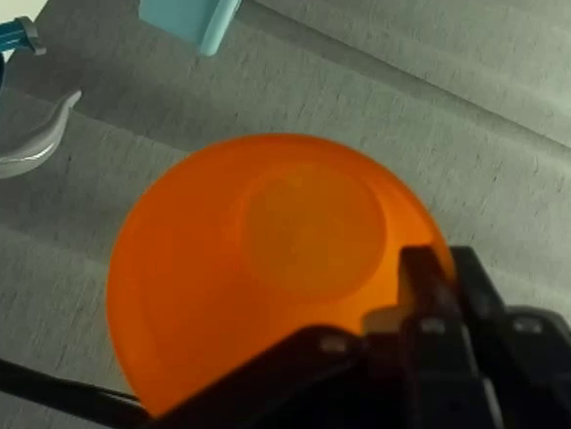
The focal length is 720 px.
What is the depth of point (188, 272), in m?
0.175
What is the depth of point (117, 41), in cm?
119.4
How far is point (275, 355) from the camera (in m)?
0.117
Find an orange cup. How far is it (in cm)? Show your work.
Location: (269, 230)
Edges: (107, 311), (408, 190)
Size in pixels = √((408 − 107)² + (311 − 190)²) = 324 px
Actual size ≈ 8.0 cm
Depth = focal length × actual size / size in pixels = 720 × 8.0 / 324 = 17.8 cm
